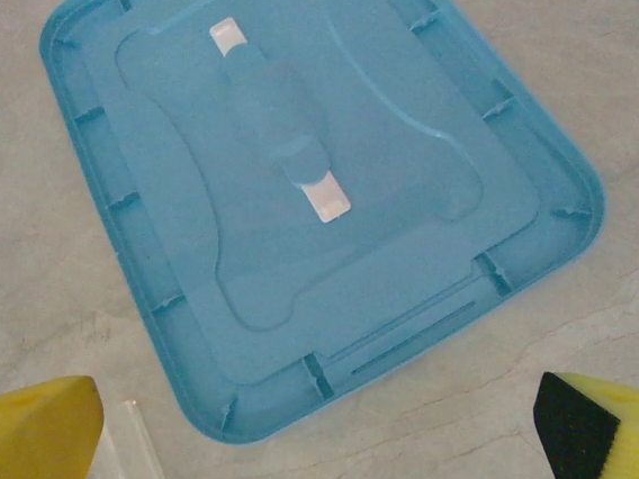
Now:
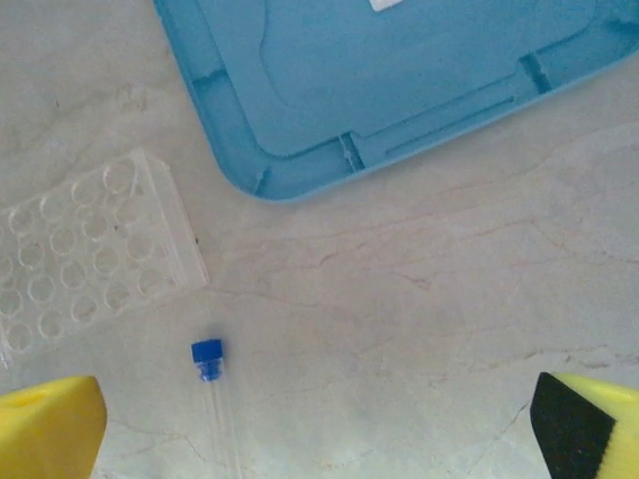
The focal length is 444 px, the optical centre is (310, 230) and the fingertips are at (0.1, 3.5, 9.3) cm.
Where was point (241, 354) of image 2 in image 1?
out of view
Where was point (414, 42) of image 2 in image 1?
[367, 251]
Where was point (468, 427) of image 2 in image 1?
out of view
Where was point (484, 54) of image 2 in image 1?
[437, 258]
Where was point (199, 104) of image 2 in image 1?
[159, 334]
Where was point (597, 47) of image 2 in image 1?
[550, 238]
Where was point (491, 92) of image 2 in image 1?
[450, 297]
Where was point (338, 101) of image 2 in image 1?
[299, 320]
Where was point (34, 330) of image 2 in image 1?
out of view
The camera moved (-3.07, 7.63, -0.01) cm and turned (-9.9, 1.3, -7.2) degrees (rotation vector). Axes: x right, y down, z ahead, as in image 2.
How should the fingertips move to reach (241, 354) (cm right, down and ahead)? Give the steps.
Same point in image 1: out of view, so can't triangulate
Depth by eye ≈ 23.8 cm
Right of the camera = (x - centre x) × depth / focal length = (241 - 310) × 23.8 / 444 = -3.7 cm
Down from the camera = (y - centre y) × depth / focal length = (354 - 230) × 23.8 / 444 = 6.6 cm
From the fingertips = (right, down, depth) - fingertips = (-3.7, 6.6, 23.8) - (0.1, 3.5, 9.3) = (-3.8, 3.1, 14.5) cm
If I closed now, would that point be between the fingertips? no
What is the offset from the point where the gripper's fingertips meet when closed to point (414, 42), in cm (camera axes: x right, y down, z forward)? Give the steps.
Same point in image 1: (367, 251)
Lens distortion: small
Corrected for the turn = (367, 251) rotated by (9.9, -1.3, 7.2) degrees = (359, 181)
Parallax in y = 181 - 42 = 139 px
Pixels from centre = 181 - 230 = -49 px
Depth = (focal length × move down - pixels from centre × move ahead) / parallax = (444 × 7.63 - (-49) × (-0.01)) / 139 = (3387.72 - 0.49) / 139 = 3387.23 / 139 = 24.4 cm
Right of the camera ≈ 5.8 cm
Down from the camera ≈ -10.5 cm
From the fingertips = (right, down, depth) - fingertips = (5.8, -10.5, 24.4) - (0.1, 3.5, 9.3) = (5.7, -14.0, 15.1) cm
If I closed now, would that point be between the fingertips? no
